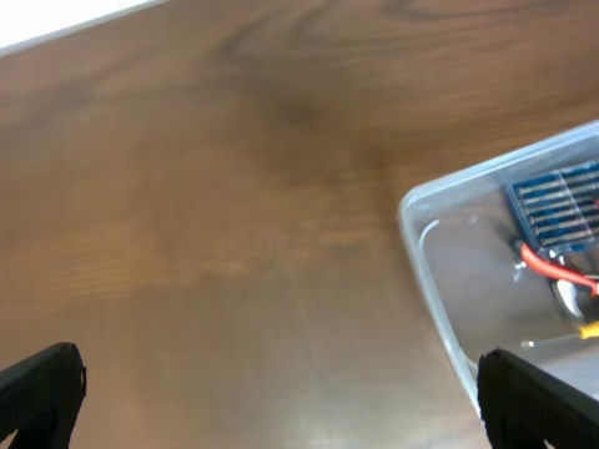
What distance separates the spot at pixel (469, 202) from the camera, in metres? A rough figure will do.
Depth: 0.40 m.

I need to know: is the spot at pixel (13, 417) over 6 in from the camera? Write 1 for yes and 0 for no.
0

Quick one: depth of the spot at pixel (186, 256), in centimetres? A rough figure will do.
The spot at pixel (186, 256) sits about 43 cm away.

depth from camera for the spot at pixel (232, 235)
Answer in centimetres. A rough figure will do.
Roughly 43 cm from the viewpoint.

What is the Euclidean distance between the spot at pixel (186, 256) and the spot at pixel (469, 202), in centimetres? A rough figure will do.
It's about 29 cm.

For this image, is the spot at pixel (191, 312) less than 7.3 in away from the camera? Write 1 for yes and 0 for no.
0

